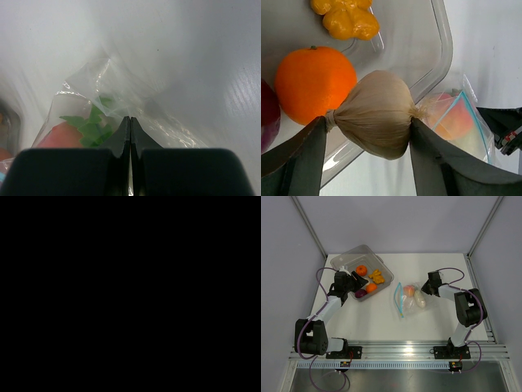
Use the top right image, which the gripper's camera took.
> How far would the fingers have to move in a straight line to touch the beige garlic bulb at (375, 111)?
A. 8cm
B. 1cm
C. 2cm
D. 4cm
C
